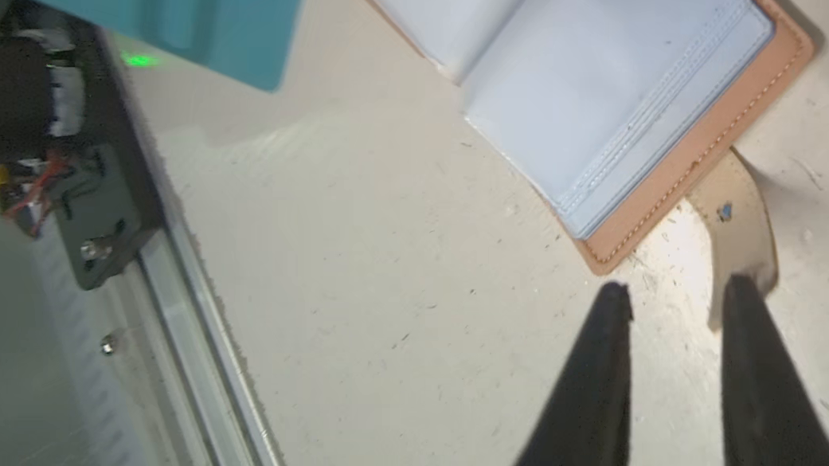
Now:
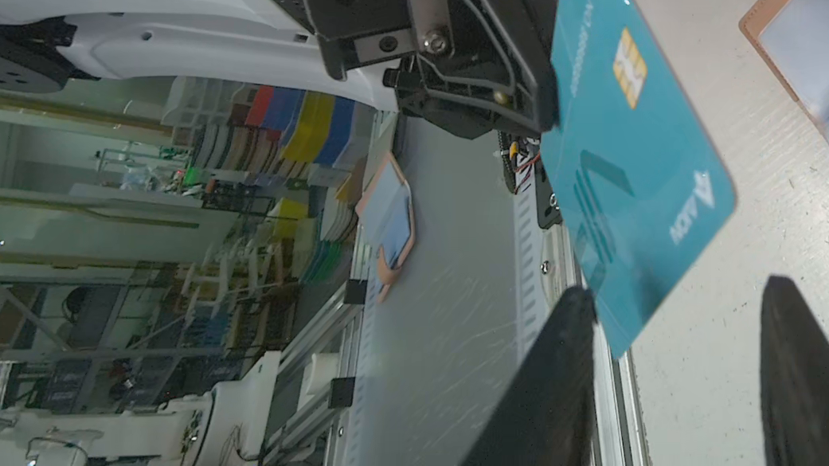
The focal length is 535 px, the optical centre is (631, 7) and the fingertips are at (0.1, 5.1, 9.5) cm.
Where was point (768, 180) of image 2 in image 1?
[409, 167]
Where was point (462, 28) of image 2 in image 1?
out of view
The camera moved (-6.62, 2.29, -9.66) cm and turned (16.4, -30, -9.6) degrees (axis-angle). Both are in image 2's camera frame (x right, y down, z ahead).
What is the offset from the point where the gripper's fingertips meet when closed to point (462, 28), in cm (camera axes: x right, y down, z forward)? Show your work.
Same point in image 1: out of view, so can't triangulate
Estimated depth ≈ 17.0 cm
Right of the camera = (x - centre x) * depth / focal length = (462 - 631) * 17.0 / 535 = -5.4 cm
Down from the camera = (y - centre y) * depth / focal length = (28 - 7) * 17.0 / 535 = 0.7 cm
Offset = (right, down, depth) - fingertips = (-5.4, 0.7, 17.0) - (0.1, 5.1, 9.5) = (-5.5, -4.4, 7.5) cm
If I closed now, would that point be between the fingertips? no
